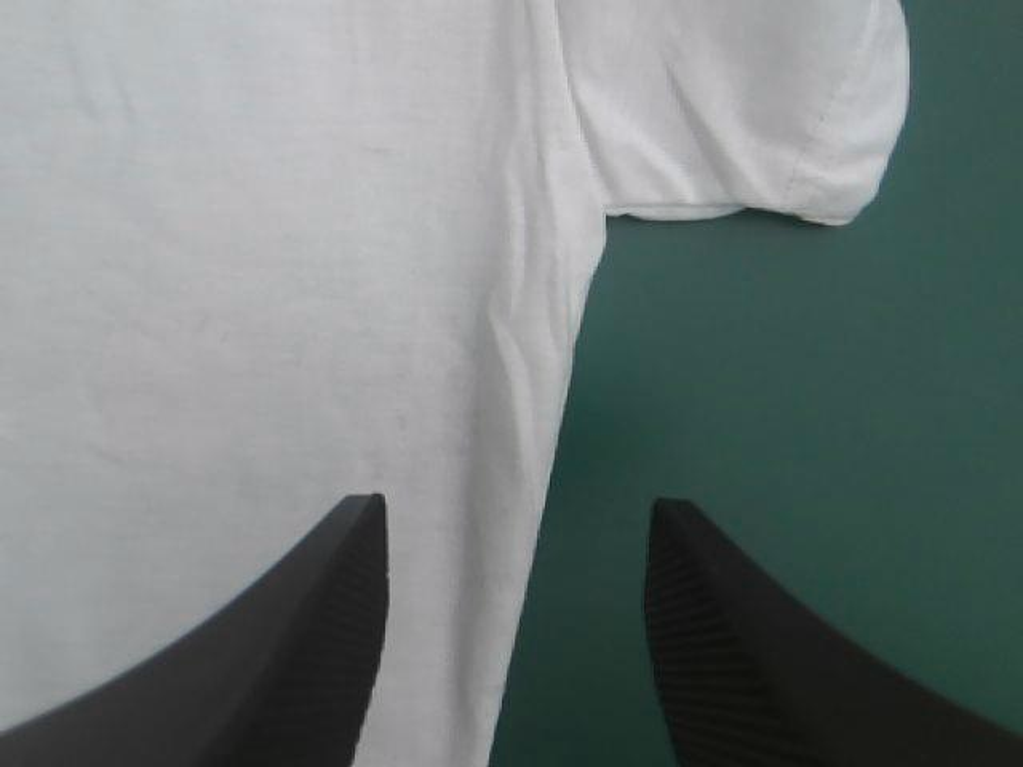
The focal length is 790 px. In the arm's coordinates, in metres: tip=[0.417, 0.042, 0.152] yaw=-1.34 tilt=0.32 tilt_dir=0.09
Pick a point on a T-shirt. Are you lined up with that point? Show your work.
T-shirt: pixel (304, 224)
Where the gripper would land: (501, 468)
Gap right in the picture ≈ -0.047 m
Gap up in the picture ≈ 0.057 m
Picture right, in the arm's axes = (cos(yaw), sin(yaw)) = (cos(-1.34), sin(-1.34)) = (0.229, -0.973)
Picture up, in the arm's axes = (-sin(yaw), cos(yaw)) = (0.973, 0.229)
Move = gap right * picture right + gap up * picture up = -0.047 * (0.229, -0.973) + 0.057 * (0.973, 0.229) = (0.045, 0.059) m
Target = tip + move = (0.417, 0.042) + (0.045, 0.059) = (0.462, 0.101) m
Length of the move = sqrt(0.045^2 + 0.059^2) = 0.074 m
Lined up (within 0.02 m)? 0.074 >= 0.02, so no
